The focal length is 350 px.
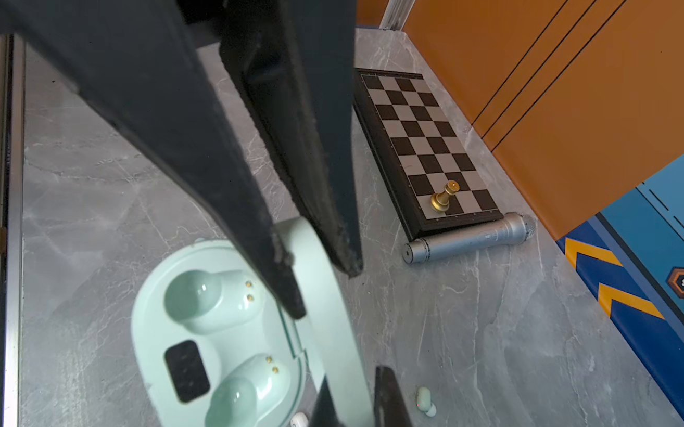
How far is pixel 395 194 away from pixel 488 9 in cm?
42.6

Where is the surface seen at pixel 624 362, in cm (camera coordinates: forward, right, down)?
(51.1, 41.7, 20.3)

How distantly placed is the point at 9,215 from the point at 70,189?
0.053 metres

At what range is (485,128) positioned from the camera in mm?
712

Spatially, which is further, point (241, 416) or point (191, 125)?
point (241, 416)

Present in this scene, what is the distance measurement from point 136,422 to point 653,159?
683mm

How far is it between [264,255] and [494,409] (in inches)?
17.36

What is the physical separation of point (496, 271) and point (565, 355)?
13.3cm

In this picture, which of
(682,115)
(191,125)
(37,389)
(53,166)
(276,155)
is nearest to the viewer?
(191,125)

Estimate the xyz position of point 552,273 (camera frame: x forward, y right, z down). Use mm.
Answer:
(559, 342, 89)

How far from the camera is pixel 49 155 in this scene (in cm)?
40.9

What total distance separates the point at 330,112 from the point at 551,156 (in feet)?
2.157

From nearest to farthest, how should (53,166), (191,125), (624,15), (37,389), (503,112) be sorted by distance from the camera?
(191,125) → (37,389) → (53,166) → (624,15) → (503,112)

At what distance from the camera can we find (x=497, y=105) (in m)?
0.674

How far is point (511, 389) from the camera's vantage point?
1.426ft

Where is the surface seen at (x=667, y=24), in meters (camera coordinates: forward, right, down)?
(0.429, 0.436, -0.237)

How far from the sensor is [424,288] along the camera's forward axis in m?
0.469

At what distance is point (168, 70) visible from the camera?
0.183 ft

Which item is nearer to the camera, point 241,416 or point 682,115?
point 241,416

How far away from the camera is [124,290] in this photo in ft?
1.195

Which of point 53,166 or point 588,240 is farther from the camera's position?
point 588,240

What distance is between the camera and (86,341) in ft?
1.100

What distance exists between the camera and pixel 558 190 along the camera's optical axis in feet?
1.990
